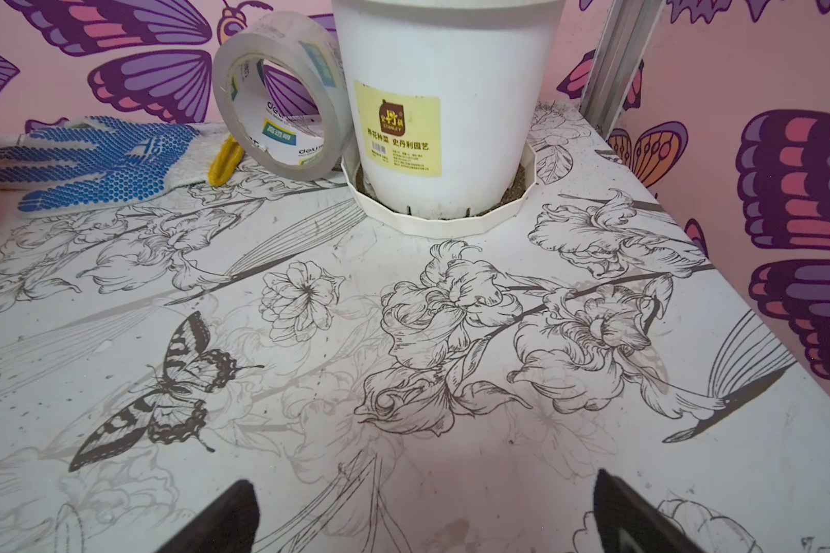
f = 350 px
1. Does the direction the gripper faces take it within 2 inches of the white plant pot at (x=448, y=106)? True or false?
False
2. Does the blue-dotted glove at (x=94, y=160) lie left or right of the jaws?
I'd say left.
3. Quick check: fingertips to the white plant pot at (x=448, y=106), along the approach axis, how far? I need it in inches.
About 6.5 inches.
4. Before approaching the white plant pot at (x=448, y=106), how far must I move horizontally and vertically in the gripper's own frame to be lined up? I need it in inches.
The gripper should go 0.5 inches right and 3.7 inches up.
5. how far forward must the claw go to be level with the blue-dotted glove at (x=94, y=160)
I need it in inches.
Still 10.7 inches.
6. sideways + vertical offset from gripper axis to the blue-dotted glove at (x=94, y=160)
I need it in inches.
Go 12.0 inches left and 2.2 inches up.
